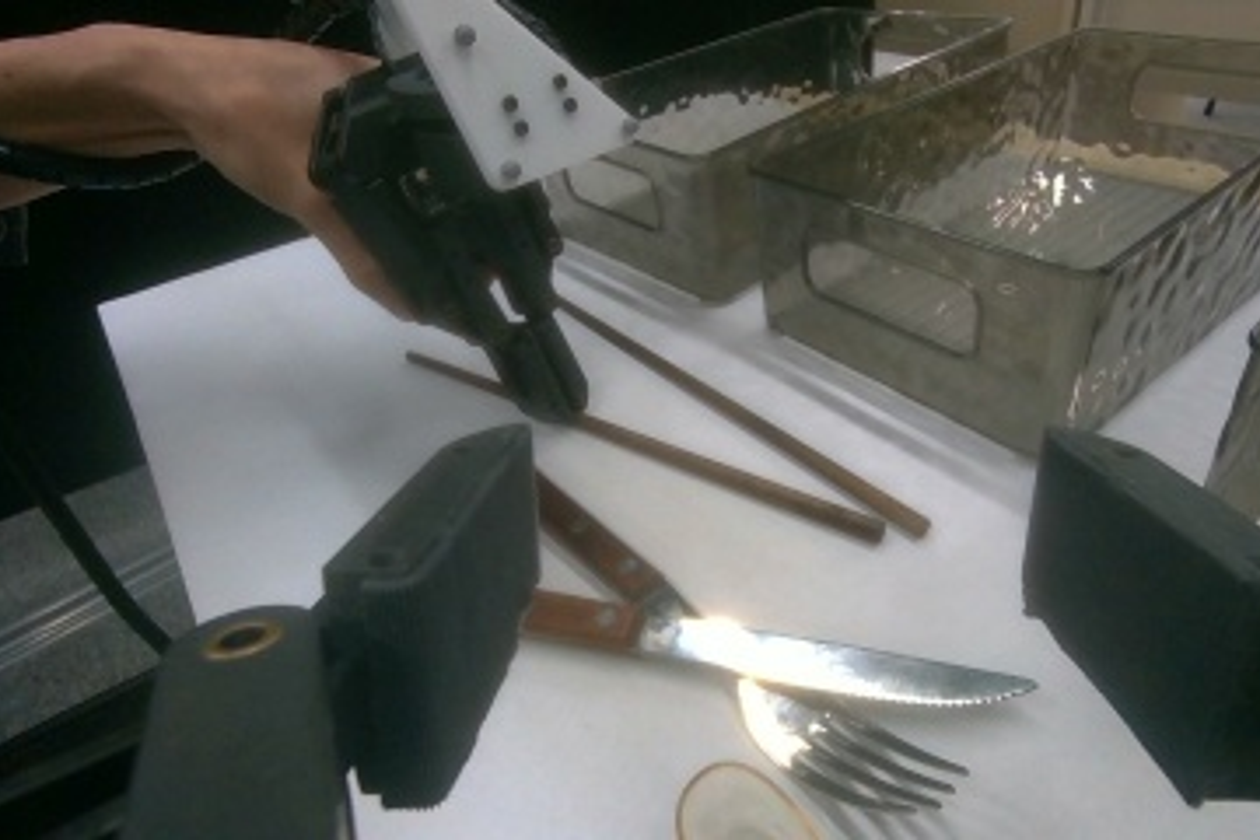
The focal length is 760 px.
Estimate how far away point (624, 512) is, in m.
0.274
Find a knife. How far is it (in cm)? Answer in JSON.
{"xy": [656, 628], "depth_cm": 22.3}
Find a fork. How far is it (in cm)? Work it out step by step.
Location: (841, 754)
Edges: (743, 705), (940, 803)
Span in the image = sqrt((940 - 743)**2 + (803 - 705)**2) = 220 px
True span ~ 5.5 cm
Distance = focal length * true span / span in the image = 760 * 5.5 / 220 = 19.0 cm
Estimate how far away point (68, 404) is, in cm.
117.6
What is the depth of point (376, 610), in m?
0.064
